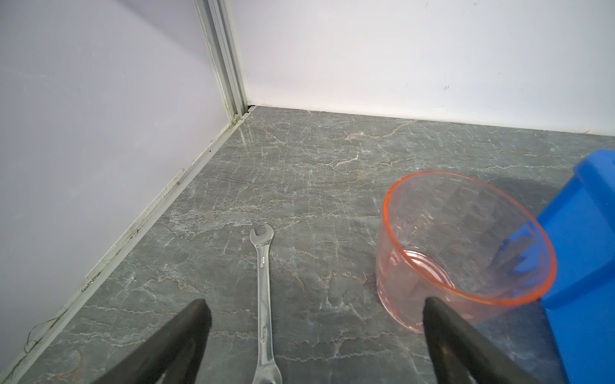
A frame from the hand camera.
Say the depth of the spot at (x=507, y=119). [cm] Use a full sentence.
Seen from the camera, the spot at (x=507, y=119) lies at a depth of 37.1 centimeters.

Depth estimate for the steel wrench @ (x=263, y=292), please. [cm] Use a full sentence.
Relative to the camera, the steel wrench @ (x=263, y=292) sits at a depth of 18.8 centimeters.

The spot at (x=239, y=101) or the spot at (x=131, y=235), which one's closer? Use a full sentence.
Depth-wise, of the spot at (x=131, y=235) and the spot at (x=239, y=101), the nearer is the spot at (x=131, y=235).

From this vantage point, how far off is the spot at (x=436, y=152), in cm? Use a full sentence.
Seen from the camera, the spot at (x=436, y=152) lies at a depth of 31.6 centimeters.

